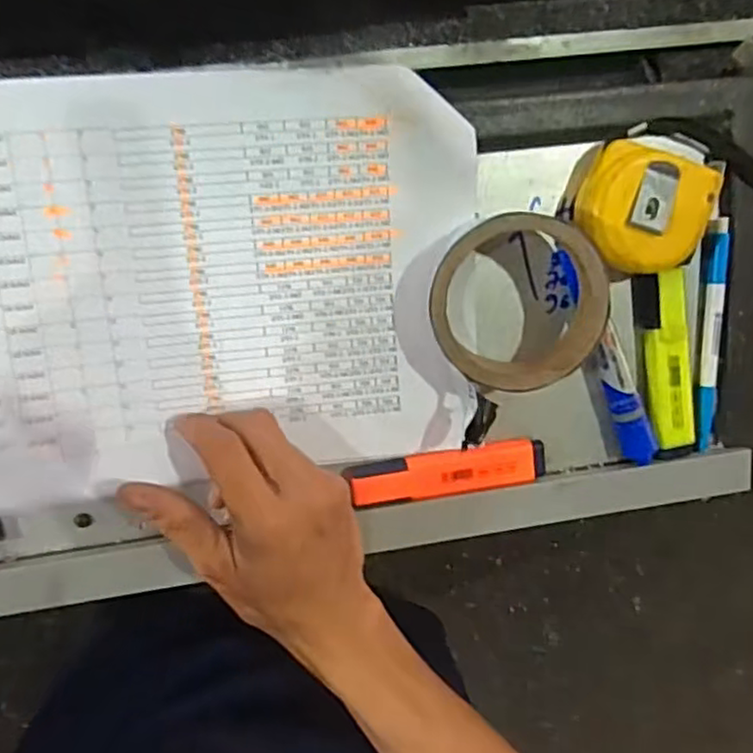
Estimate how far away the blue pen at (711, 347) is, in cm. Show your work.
Edge pixels: (719, 216), (702, 451)
True size parallel to the image plane ~ 14.2 cm
Apparent size = sqrt((719 - 702)**2 + (451 - 216)**2) = 236 px
Focal length ~ 680 px
Depth = focal length * true size / apparent size = 680 * 14.2 / 236 = 40.9 cm
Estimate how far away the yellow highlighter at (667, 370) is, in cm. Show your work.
Edge pixels: (658, 274), (671, 450)
True size parallel to the image plane ~ 10.6 cm
Apparent size = sqrt((671 - 658)**2 + (450 - 274)**2) = 176 px
Depth = focal length * true size / apparent size = 680 * 10.6 / 176 = 41.0 cm
